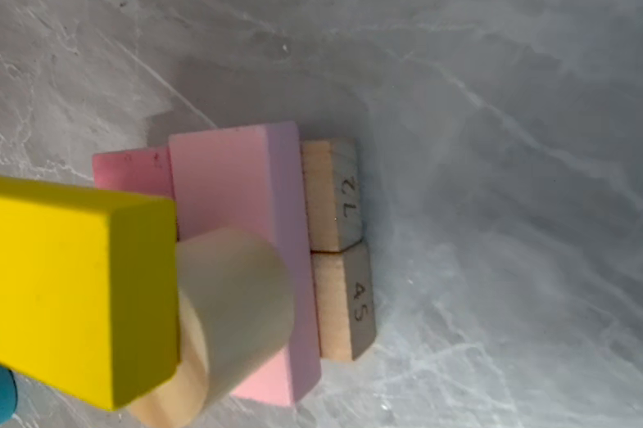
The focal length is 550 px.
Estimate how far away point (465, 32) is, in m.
0.122
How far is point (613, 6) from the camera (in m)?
0.107
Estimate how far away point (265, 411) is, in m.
0.167
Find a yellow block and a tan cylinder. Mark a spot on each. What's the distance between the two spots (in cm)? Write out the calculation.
Yellow block: pixel (41, 263), depth ≈ 9.2 cm
Tan cylinder: pixel (237, 294), depth ≈ 10.6 cm
Offset across the image ≈ 3.3 cm
Depth offset = 10.6 − 9.2 = 1.4 cm
Total distance = √(offset across the image² + depth offset²) = √(3.3² + 1.4²) = 3.6 cm
